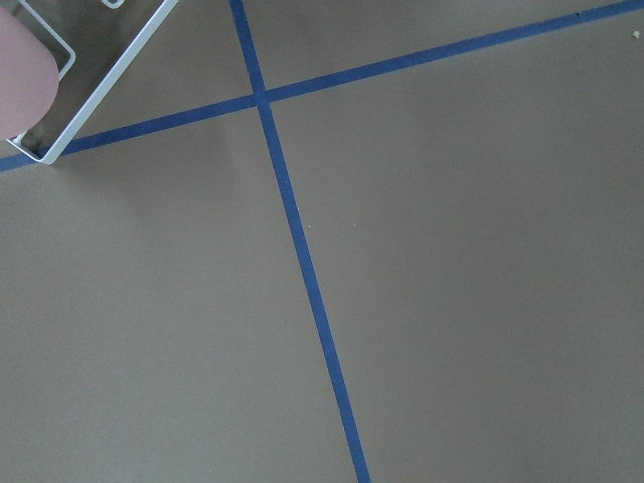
the point at 389,271 vs the point at 17,104 farther	point at 389,271
